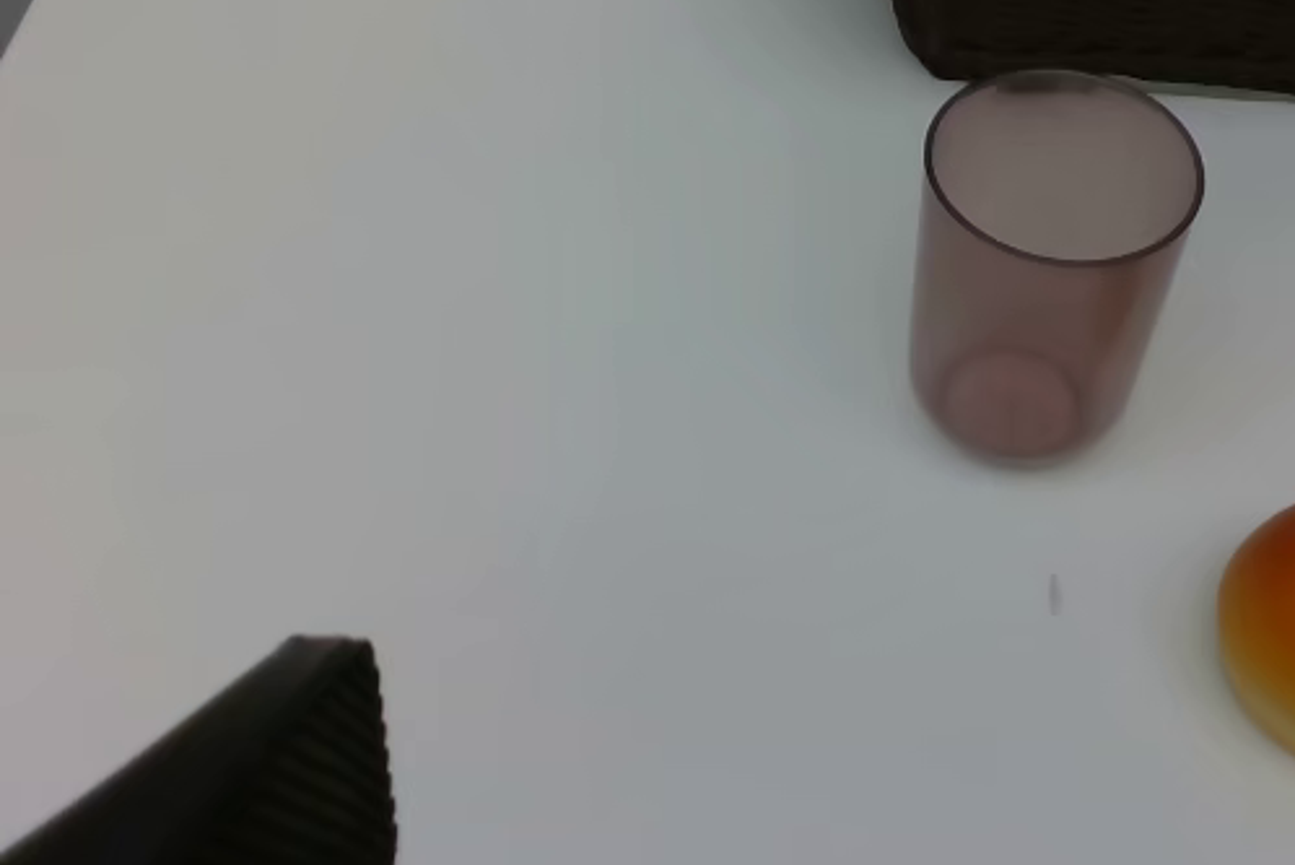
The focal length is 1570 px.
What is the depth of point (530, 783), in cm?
39.1
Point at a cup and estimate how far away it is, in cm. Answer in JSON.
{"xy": [1065, 180], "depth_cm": 43.5}
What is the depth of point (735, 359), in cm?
48.0
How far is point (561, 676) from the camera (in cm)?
41.0
